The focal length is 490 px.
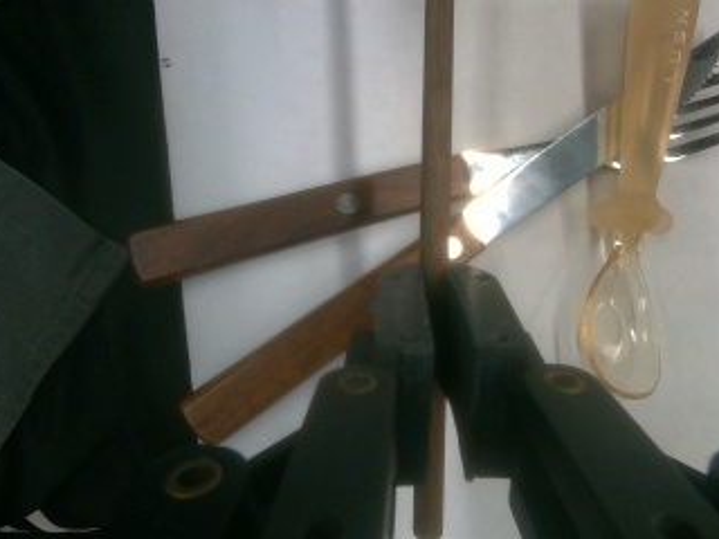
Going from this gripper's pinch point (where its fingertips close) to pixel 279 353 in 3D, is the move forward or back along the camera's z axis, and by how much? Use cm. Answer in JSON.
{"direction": "forward", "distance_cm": 2.6}

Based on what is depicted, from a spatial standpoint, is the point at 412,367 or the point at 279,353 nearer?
the point at 412,367

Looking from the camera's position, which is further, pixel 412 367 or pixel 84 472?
pixel 84 472

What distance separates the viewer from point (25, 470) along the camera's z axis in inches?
8.02

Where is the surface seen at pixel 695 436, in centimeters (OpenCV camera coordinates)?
(11.3, 5.6, 15.6)

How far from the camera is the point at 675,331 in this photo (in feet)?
0.511

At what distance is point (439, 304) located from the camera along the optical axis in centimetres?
9.4

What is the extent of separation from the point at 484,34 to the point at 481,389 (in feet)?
0.407

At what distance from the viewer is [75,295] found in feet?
0.642

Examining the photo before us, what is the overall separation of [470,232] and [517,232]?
20 millimetres

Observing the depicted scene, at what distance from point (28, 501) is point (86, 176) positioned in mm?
134

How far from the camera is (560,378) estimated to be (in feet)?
0.215

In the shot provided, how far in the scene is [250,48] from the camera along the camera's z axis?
14.6 centimetres

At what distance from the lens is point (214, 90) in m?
0.146

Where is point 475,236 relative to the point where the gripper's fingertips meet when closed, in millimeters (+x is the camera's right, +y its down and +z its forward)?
(18, -16, 31)

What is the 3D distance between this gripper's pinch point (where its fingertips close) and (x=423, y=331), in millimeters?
37

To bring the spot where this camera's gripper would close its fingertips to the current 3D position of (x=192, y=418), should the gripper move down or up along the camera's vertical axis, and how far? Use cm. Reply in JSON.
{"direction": "down", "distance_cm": 3.4}

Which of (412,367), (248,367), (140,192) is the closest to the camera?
(412,367)

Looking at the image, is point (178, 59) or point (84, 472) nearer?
point (178, 59)

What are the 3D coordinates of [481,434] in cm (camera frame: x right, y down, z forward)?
(1.8, 2.4, 7.0)

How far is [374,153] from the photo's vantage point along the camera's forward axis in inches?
5.86

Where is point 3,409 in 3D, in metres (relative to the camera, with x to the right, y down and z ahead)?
(-0.136, 0.054, 0.195)

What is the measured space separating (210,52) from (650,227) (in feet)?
0.462

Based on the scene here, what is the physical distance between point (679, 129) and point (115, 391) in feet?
0.750

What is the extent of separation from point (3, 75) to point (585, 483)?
0.238 meters

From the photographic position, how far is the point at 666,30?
0.428 feet

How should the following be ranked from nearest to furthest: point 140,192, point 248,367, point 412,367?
point 412,367
point 248,367
point 140,192
